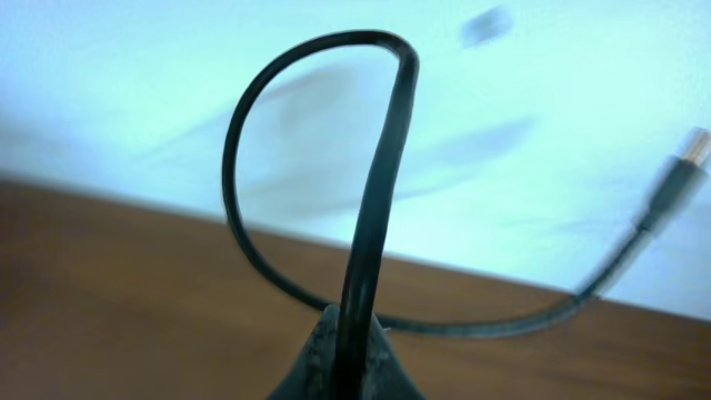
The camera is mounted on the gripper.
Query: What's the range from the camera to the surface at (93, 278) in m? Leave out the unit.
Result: 0.534
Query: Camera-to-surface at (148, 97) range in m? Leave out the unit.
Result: 0.391
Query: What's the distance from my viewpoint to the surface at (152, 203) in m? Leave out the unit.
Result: 0.609
